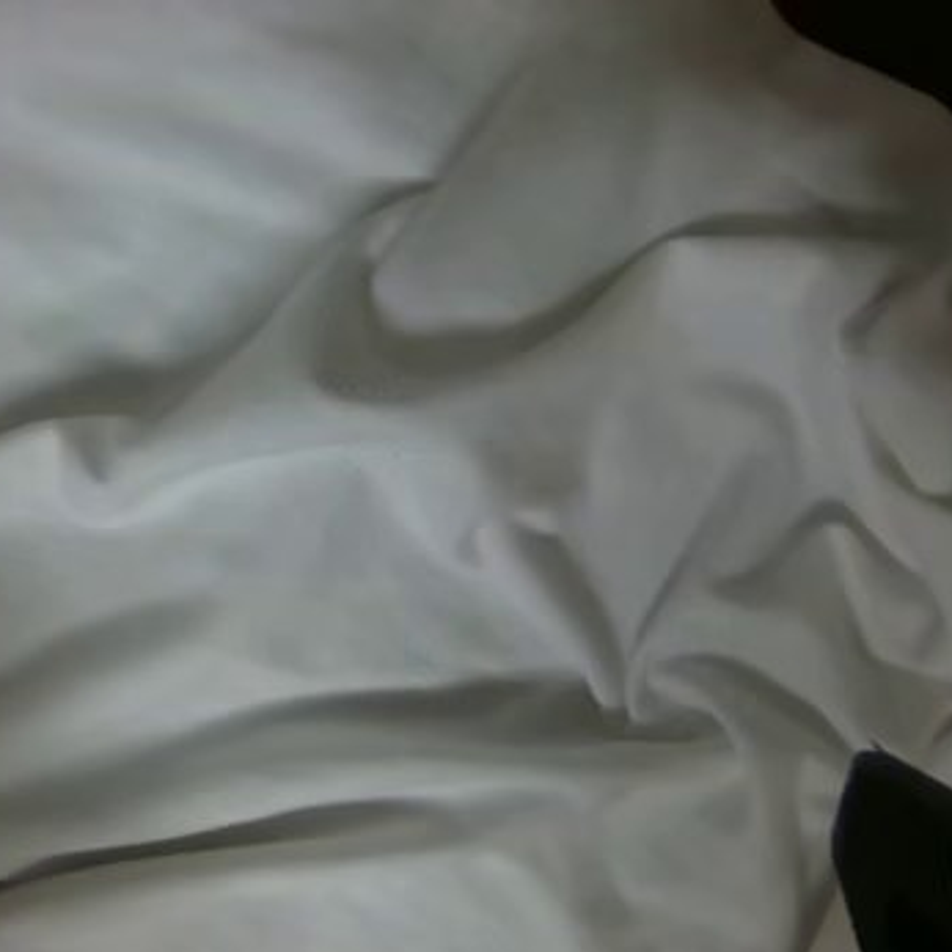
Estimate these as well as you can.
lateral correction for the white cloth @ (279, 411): left
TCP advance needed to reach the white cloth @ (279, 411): 4.8 in
